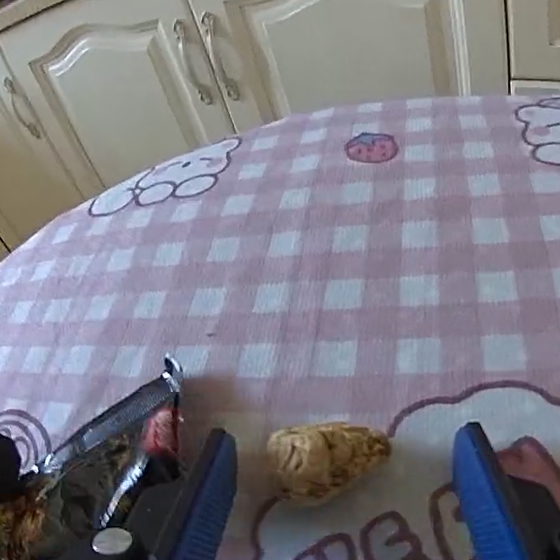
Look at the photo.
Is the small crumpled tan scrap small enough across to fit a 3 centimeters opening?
Yep.
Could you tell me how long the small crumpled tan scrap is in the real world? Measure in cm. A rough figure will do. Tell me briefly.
3 centimeters.
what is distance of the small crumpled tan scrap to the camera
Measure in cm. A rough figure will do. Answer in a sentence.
The camera is 12 centimeters from the small crumpled tan scrap.
